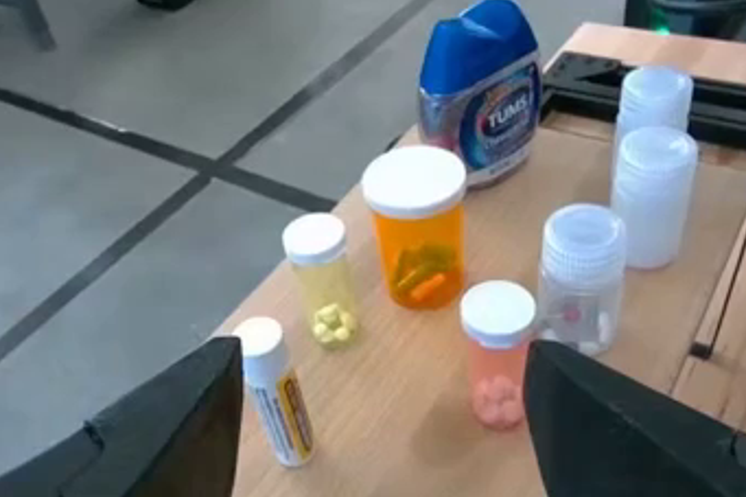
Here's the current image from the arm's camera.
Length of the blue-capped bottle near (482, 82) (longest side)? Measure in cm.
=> Maybe 9.4cm.
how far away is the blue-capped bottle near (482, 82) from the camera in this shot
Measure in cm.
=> Around 35.7cm.
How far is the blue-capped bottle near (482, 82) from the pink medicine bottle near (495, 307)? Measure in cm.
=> Estimated: 14.8cm.
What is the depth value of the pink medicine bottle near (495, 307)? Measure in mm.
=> 255mm.
